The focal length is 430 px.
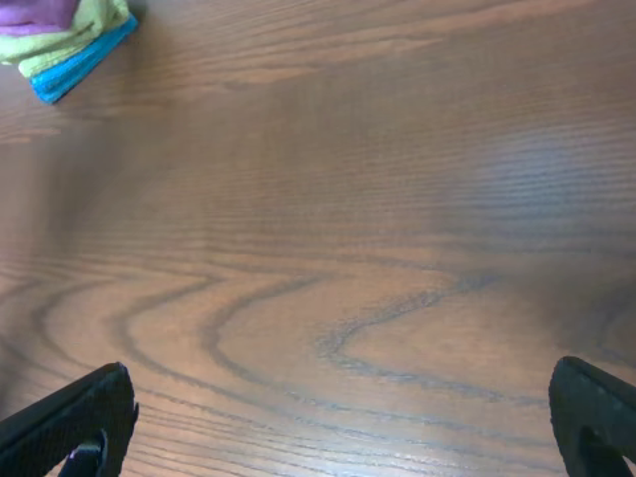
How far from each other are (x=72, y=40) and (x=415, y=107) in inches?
16.56

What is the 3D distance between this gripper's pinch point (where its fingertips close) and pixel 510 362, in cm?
15.8

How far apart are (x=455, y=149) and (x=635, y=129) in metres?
0.098

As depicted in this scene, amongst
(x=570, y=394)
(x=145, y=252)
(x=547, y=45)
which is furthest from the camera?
(x=145, y=252)

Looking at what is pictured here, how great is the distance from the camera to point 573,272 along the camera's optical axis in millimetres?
219

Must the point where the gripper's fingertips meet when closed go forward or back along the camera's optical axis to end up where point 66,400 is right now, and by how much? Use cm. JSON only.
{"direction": "back", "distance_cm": 1.7}

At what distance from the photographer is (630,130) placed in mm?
229

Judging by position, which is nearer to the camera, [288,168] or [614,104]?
[614,104]

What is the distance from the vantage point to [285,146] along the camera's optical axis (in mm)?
342

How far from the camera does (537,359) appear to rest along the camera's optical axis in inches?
8.37

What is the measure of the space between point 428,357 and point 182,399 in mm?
174

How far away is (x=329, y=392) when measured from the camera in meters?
0.255

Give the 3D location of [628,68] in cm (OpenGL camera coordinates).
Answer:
(18.1, 9.9, -24.1)

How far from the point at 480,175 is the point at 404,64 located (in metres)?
0.113

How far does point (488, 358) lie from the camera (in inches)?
8.77

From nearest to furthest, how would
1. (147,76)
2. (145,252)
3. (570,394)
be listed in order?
(570,394) < (145,252) < (147,76)

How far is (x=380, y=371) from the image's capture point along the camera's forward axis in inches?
9.68

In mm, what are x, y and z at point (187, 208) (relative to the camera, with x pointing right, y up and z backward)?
(-110, 25, -368)

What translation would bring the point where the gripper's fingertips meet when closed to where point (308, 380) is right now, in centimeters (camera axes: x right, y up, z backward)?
(-0.9, -5.3, -16.9)

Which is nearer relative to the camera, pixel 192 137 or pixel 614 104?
pixel 614 104

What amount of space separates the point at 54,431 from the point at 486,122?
0.271 m

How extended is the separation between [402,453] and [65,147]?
0.480 meters

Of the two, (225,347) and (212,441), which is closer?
(212,441)

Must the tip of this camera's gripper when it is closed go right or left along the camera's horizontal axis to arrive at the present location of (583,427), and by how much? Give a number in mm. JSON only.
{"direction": "right", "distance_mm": 46}

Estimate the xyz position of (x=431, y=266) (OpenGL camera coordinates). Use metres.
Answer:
(0.068, -0.017, -0.254)

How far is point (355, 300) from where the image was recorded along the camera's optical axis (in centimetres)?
26.9

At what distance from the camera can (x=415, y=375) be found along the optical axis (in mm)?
237
